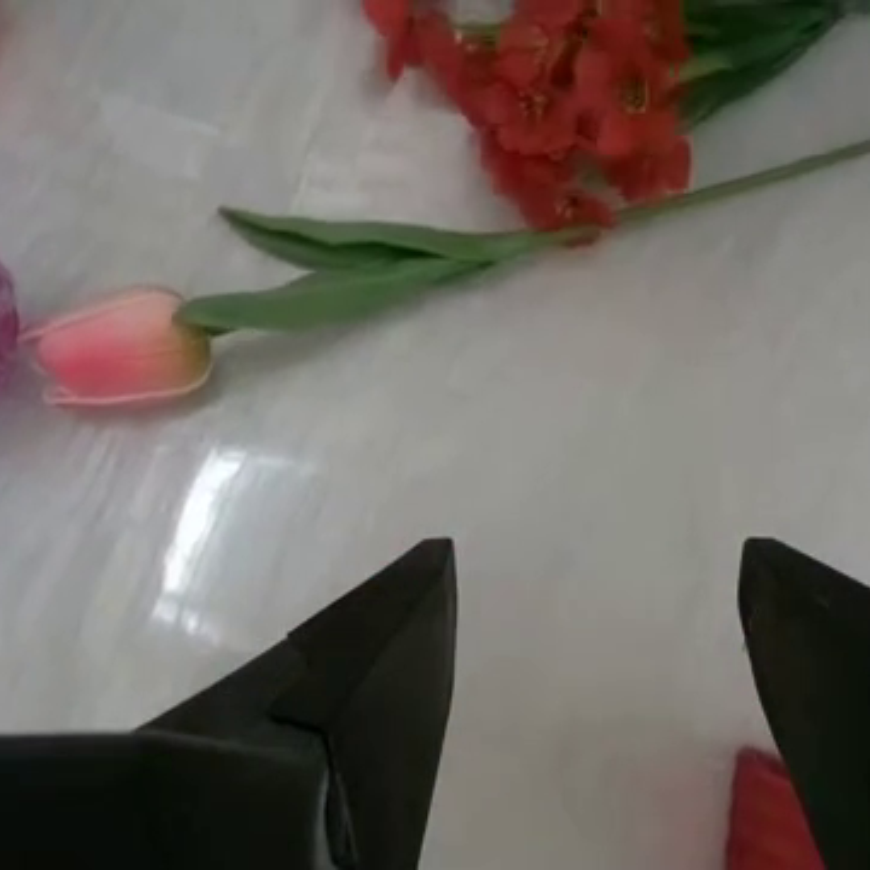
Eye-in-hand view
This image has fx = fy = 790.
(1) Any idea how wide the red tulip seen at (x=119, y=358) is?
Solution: 0.039 metres
